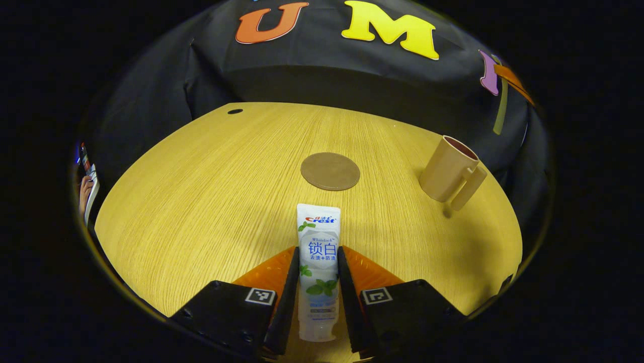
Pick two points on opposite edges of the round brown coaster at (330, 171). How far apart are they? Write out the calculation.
Real size ≈ 10.7 cm
Edge pixels: (300, 165), (360, 177)
Size in the image = √((360 − 300)² + (177 − 165)²) = 61 px
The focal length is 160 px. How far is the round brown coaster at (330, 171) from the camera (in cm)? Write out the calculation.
Depth = focal length × real size ÷ size in the image = 160 × 10.7 ÷ 61 = 28.1 cm
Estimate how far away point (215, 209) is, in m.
0.19
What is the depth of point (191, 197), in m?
0.20
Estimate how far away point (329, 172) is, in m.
0.28
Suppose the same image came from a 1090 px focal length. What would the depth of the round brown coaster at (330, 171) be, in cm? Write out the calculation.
Depth = focal length × real size ÷ size in the image = 1090 × 10.7 ÷ 61 = 191.2 cm
